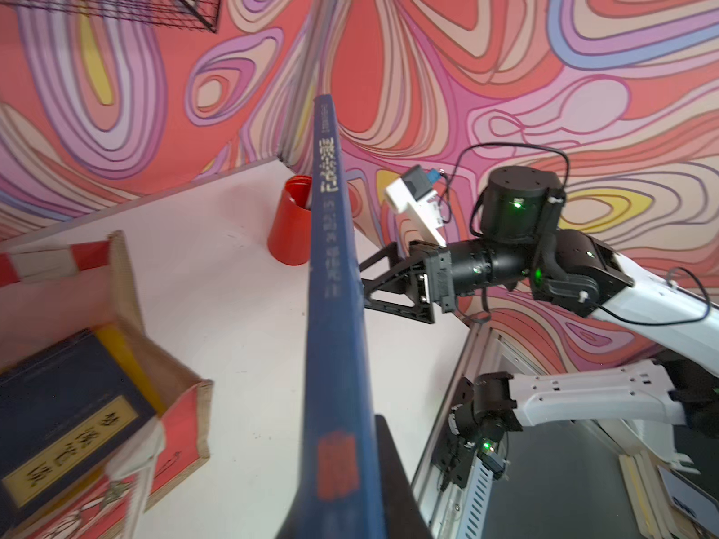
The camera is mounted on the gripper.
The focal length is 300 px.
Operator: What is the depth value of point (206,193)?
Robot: 27.2 in
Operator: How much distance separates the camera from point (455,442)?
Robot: 22.5 in
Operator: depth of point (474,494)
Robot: 21.2 in
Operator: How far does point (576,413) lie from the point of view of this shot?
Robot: 18.3 in
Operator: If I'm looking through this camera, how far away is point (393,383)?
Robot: 23.7 in
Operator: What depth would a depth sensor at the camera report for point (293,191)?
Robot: 24.6 in
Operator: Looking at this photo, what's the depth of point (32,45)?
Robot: 14.6 in
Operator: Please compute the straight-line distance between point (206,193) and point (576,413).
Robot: 31.8 in
